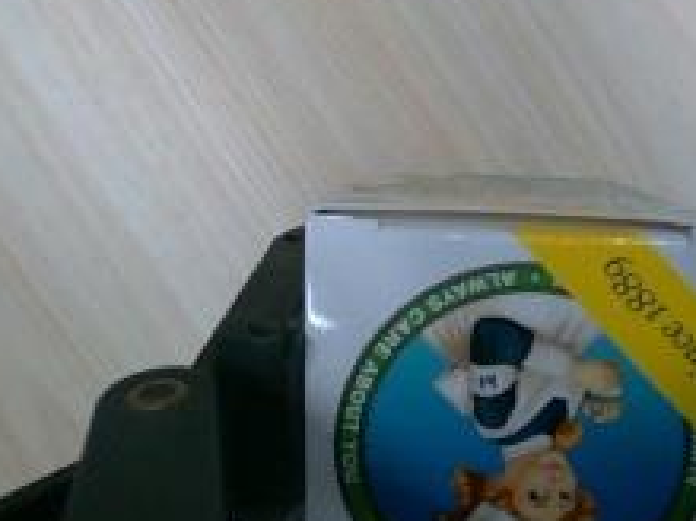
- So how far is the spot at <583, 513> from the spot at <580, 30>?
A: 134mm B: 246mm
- A
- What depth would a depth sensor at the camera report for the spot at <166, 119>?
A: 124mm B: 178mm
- B
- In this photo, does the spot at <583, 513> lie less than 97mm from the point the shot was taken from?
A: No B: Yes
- B
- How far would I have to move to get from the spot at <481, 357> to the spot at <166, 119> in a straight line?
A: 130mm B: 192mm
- A
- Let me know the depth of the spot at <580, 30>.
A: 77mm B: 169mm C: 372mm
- B
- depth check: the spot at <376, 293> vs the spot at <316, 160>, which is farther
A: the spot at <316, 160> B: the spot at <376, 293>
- A
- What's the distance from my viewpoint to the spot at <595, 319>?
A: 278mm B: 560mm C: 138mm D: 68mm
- D
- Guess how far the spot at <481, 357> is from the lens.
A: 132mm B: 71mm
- B
